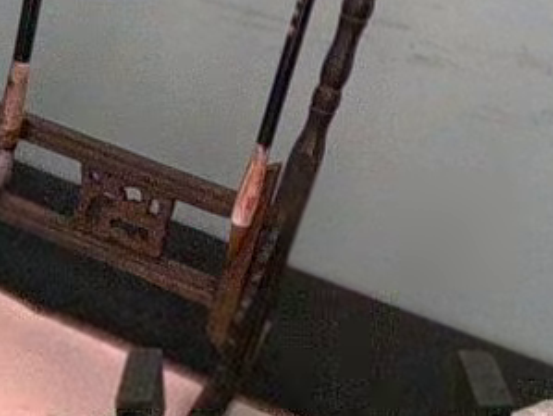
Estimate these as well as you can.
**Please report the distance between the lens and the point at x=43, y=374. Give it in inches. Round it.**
14 in

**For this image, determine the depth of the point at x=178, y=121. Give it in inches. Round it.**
20 in

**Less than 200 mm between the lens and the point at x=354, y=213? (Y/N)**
N

